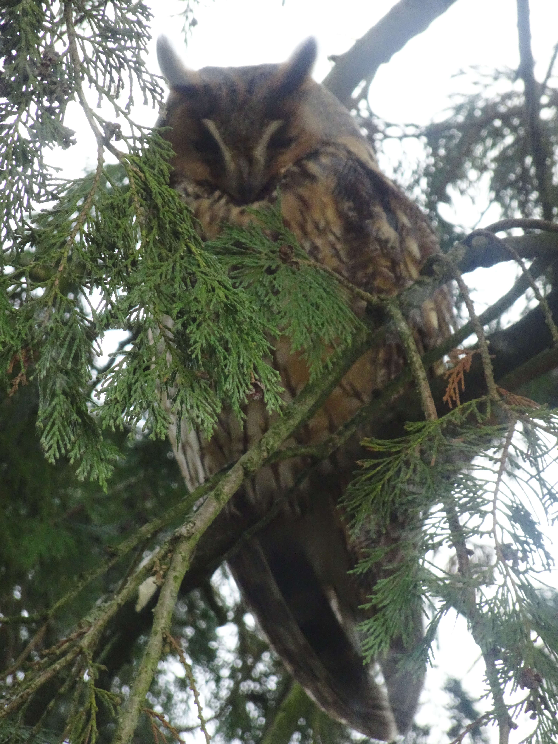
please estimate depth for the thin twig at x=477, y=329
545 millimeters
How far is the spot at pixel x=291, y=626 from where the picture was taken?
811 millimeters
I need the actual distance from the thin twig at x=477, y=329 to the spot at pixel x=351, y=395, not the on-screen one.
267 millimeters
